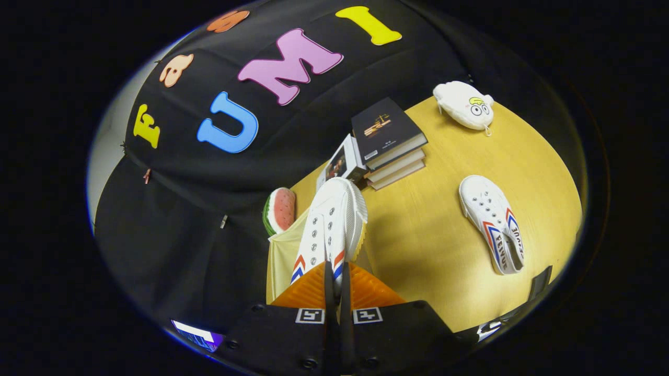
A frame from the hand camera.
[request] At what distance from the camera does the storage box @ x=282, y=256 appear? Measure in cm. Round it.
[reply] 43
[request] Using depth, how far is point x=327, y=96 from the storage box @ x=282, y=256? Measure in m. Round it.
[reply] 0.70
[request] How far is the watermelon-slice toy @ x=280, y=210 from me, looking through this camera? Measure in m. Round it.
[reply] 0.68
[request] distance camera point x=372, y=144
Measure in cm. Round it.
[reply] 42
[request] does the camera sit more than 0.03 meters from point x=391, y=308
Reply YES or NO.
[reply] YES
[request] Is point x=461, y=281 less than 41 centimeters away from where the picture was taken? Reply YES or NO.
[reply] YES
